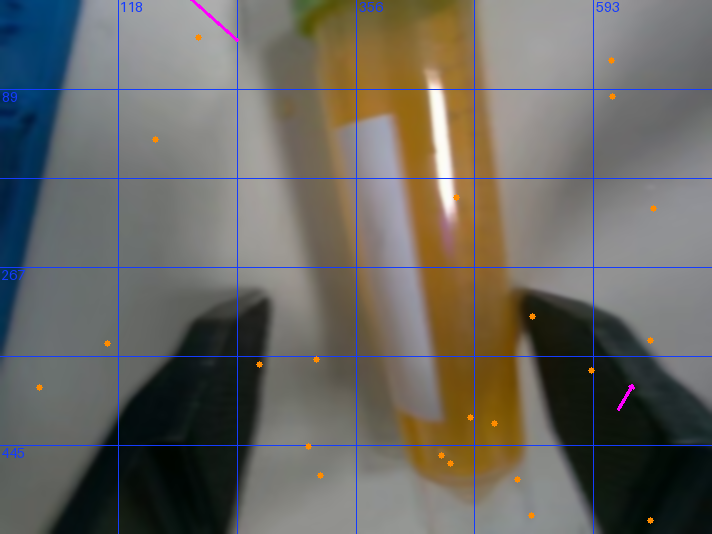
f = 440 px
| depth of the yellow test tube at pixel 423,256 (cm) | 8.2 |
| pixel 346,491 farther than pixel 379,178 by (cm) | 3.7 |
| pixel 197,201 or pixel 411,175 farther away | pixel 197,201 |
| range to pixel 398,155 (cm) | 7.7 |
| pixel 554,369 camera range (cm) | 8.8 |
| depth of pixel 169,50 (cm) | 9.7 |
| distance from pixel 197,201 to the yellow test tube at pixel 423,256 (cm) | 5.6 |
